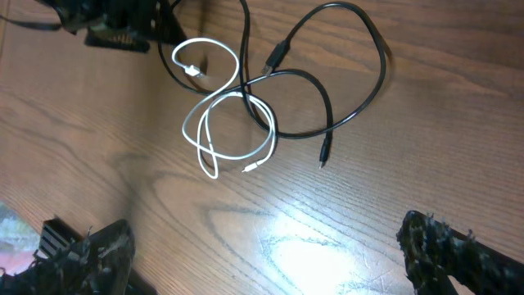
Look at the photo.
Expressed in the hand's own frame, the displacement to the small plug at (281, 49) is 2.3 centimeters right, 4.5 centimeters up and 25.2 centimeters forward.
